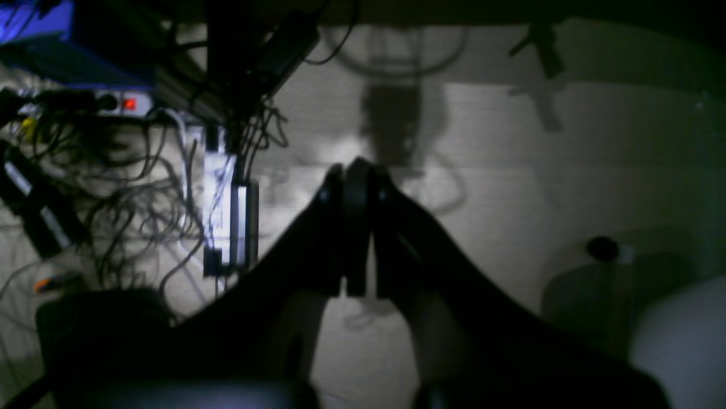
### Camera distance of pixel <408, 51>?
70.0 cm

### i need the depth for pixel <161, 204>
66.5 cm

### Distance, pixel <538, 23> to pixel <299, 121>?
60.7 cm

